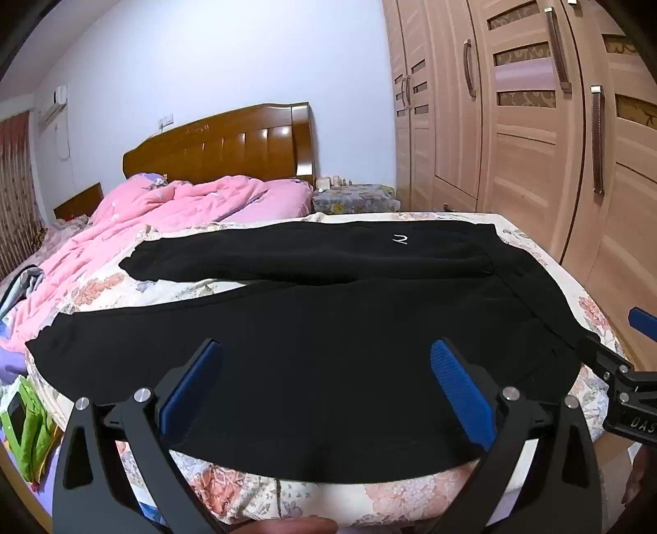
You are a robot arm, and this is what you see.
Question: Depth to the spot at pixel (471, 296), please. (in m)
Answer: Close to 0.261 meters.

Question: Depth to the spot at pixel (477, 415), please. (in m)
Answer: Close to 0.066 meters.

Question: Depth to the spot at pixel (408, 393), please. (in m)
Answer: Close to 0.177 meters.

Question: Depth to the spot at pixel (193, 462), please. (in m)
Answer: Close to 0.132 meters.

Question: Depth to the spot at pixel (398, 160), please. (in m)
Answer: Close to 1.574 meters.

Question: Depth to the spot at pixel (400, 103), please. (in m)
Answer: Close to 1.311 meters.

